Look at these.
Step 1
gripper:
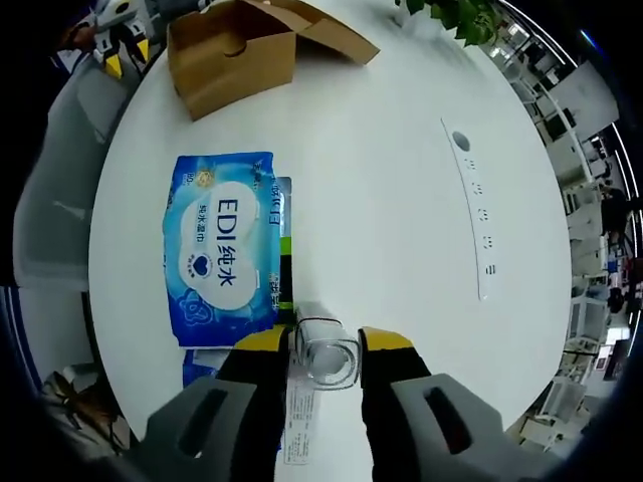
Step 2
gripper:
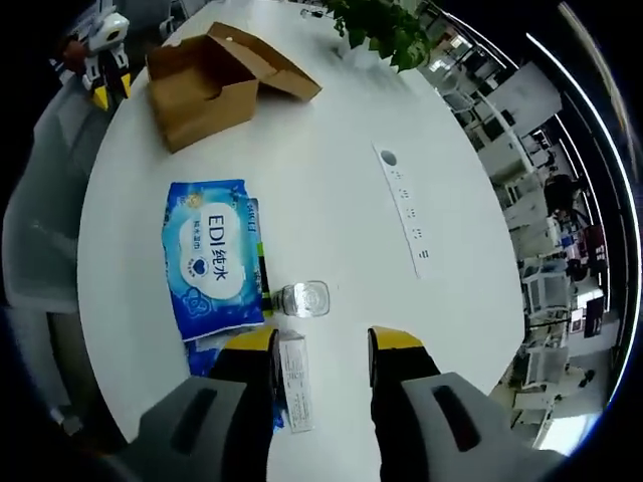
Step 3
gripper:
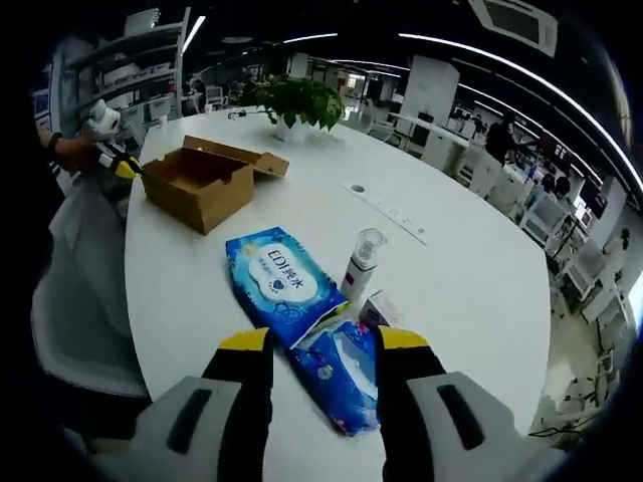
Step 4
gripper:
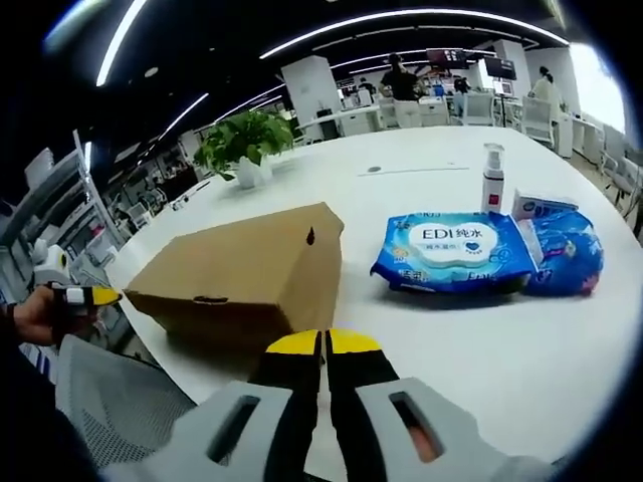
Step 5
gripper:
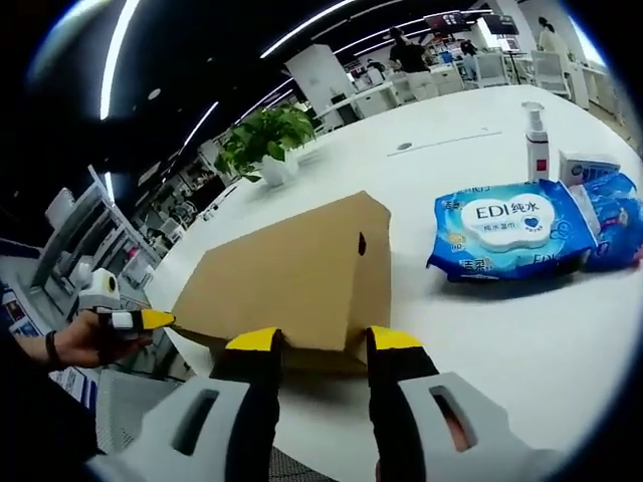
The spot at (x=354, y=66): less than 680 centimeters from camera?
yes

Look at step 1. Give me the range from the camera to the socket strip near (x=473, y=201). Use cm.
about 25.3 centimeters

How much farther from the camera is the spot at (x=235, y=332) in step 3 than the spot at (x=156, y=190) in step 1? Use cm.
4.8 centimeters

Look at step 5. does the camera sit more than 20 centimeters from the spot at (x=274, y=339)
no

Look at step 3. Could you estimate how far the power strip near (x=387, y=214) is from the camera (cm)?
about 50.1 centimeters

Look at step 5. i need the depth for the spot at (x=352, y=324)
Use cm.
about 10.8 centimeters

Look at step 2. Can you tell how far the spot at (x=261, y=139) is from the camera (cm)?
about 31.8 centimeters

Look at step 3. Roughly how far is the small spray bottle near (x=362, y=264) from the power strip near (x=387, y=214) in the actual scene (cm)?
about 29.2 centimeters

